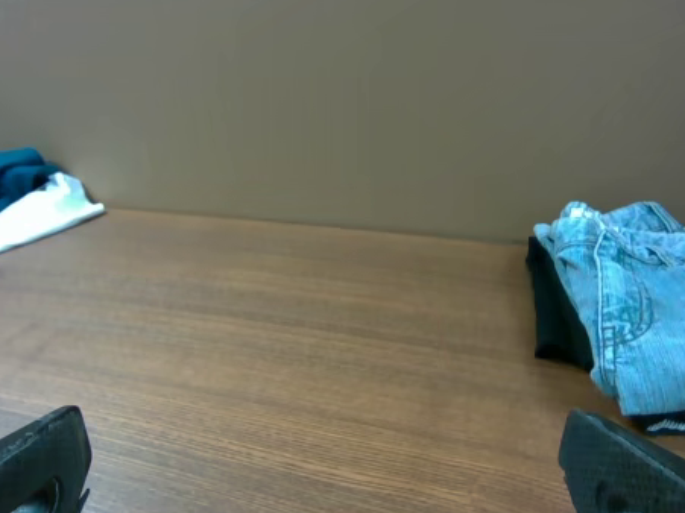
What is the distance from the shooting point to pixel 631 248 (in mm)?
441

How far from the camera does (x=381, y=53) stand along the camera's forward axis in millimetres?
532

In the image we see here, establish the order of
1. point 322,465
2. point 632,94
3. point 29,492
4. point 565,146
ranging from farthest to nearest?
point 565,146 → point 632,94 → point 322,465 → point 29,492

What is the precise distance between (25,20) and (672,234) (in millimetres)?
788

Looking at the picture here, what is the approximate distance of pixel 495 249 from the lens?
1.937ft

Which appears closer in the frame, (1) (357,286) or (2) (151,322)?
(2) (151,322)

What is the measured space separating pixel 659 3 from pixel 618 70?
6.3cm

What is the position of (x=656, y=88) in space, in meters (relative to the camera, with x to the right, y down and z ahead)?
(0.312, -0.167, 0.488)

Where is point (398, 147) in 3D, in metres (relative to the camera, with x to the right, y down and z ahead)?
(0.066, -0.128, 0.581)

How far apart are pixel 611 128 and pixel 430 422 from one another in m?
0.376

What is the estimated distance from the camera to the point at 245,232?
641mm

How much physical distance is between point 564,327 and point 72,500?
403 millimetres

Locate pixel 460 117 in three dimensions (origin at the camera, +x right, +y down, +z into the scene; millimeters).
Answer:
(132, -155, 547)

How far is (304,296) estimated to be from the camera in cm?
49.8

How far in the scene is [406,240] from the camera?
615 millimetres

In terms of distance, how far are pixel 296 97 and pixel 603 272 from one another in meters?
0.380

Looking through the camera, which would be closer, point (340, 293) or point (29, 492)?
point (29, 492)

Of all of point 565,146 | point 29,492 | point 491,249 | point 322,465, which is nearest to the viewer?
point 29,492

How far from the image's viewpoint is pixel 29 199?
25.73 inches

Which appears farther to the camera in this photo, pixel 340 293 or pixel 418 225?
pixel 418 225

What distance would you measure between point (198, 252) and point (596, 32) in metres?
0.485

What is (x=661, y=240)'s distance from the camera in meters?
0.469

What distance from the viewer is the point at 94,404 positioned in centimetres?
36.2
